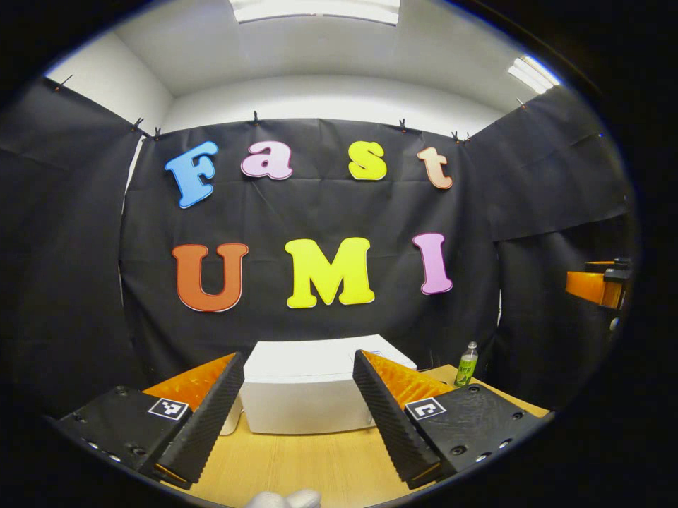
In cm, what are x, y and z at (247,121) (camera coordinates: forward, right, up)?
(87.1, -42.1, 76.2)

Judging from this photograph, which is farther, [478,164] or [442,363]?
[478,164]

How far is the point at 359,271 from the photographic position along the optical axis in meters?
0.883

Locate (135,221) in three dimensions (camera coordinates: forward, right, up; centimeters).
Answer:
(61.3, -79.6, 15.3)

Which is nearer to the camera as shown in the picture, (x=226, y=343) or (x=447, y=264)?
(x=226, y=343)

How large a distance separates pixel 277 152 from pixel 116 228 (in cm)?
78.9

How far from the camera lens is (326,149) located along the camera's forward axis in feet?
3.063

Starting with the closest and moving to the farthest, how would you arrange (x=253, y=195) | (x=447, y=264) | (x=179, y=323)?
(x=179, y=323) < (x=253, y=195) < (x=447, y=264)

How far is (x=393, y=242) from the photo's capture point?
92.4cm

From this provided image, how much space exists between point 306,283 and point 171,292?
20.54 inches

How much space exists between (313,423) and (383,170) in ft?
3.588

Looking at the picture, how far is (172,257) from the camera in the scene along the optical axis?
0.679m

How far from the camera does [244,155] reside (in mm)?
837

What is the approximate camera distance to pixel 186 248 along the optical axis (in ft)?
2.295

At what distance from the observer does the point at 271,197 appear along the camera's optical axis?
2.771 feet

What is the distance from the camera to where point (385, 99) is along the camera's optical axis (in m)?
1.087

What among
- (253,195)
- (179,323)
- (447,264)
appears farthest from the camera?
(447,264)

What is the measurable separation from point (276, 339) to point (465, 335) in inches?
33.40

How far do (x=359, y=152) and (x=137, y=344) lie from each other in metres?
1.377

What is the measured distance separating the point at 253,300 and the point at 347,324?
0.377m

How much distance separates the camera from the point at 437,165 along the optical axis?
1.014m

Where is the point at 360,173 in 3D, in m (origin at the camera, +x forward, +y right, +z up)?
(0.949, 0.106, 0.408)
